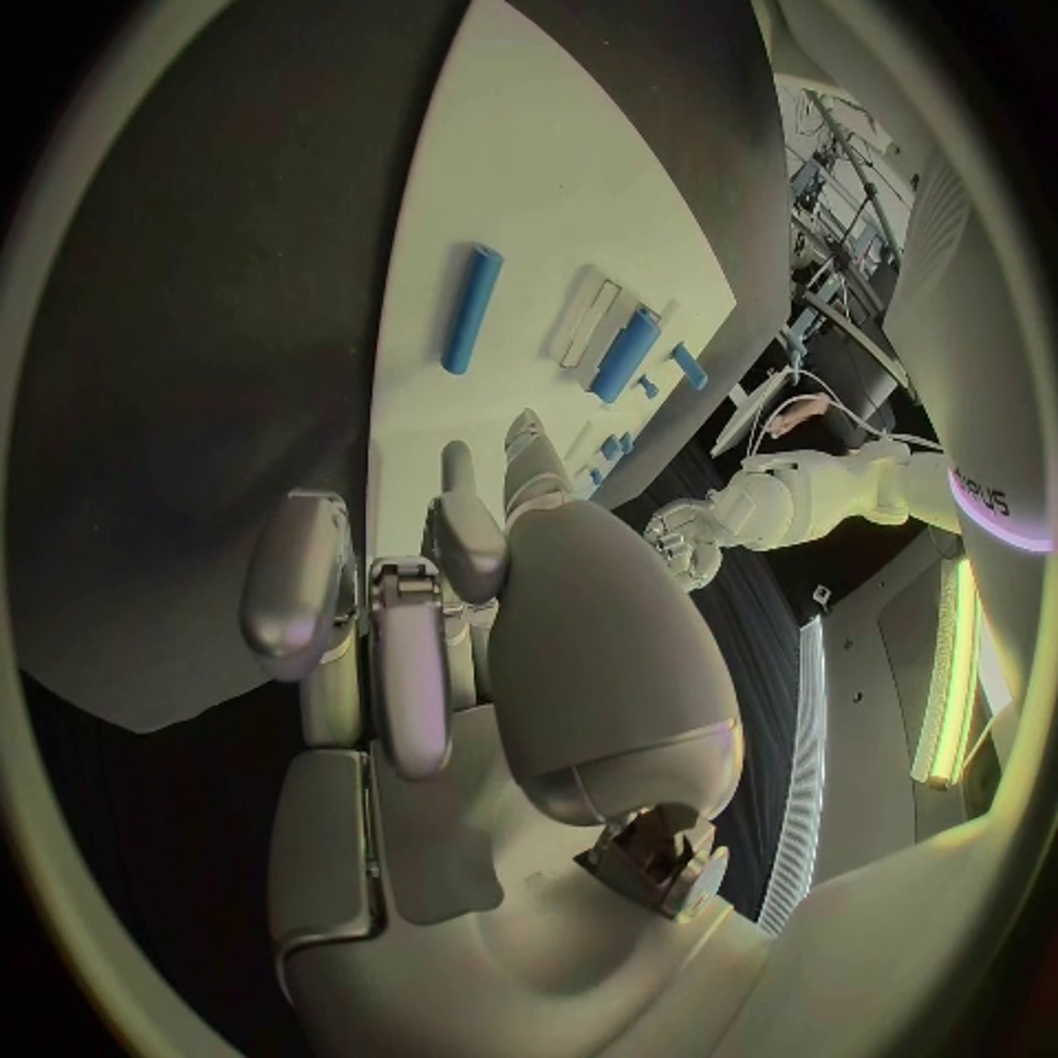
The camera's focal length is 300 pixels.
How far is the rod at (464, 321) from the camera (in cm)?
11.5
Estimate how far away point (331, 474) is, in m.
0.16
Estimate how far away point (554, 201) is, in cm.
10.5
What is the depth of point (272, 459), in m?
0.12
